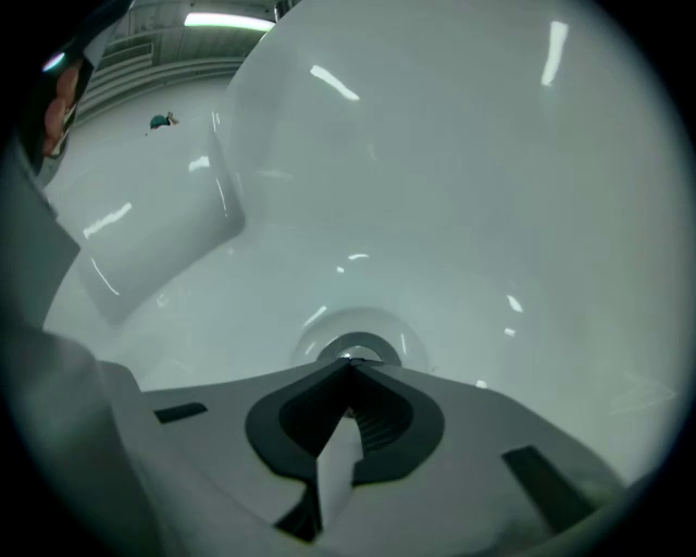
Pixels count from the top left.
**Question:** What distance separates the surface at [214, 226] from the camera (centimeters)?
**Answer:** It's about 39.4 centimeters away.

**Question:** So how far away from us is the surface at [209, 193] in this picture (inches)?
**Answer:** Looks like 15.0 inches.

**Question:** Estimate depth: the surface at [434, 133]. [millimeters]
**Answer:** Depth: 258 millimeters.

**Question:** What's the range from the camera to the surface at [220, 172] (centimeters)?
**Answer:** Maybe 38.7 centimeters.

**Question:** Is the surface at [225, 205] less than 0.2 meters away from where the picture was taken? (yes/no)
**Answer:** no

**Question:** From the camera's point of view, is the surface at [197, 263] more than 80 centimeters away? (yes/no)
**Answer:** no

